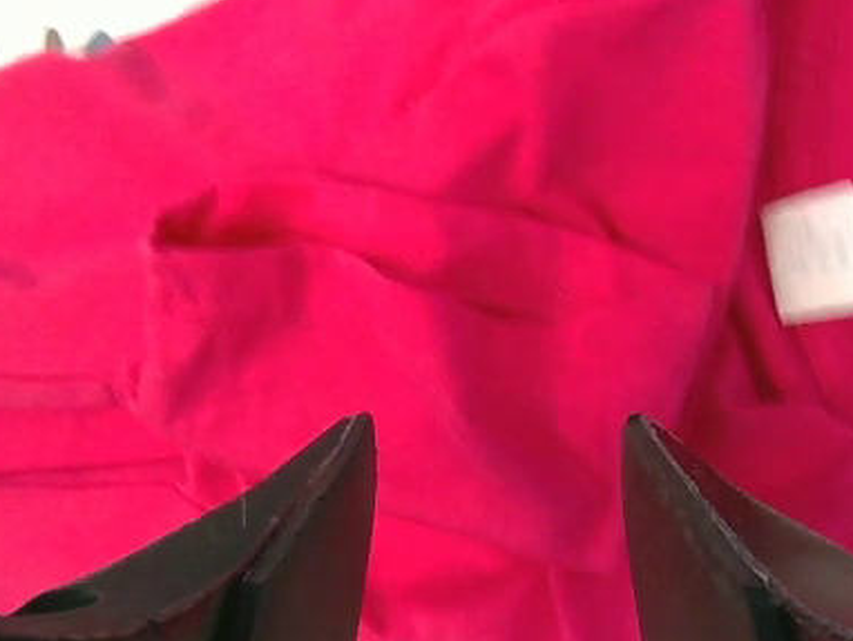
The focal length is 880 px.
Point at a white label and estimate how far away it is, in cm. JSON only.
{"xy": [825, 253], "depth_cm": 18.9}
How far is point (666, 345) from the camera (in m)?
0.197
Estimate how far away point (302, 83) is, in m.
0.230
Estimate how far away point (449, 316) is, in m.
0.209
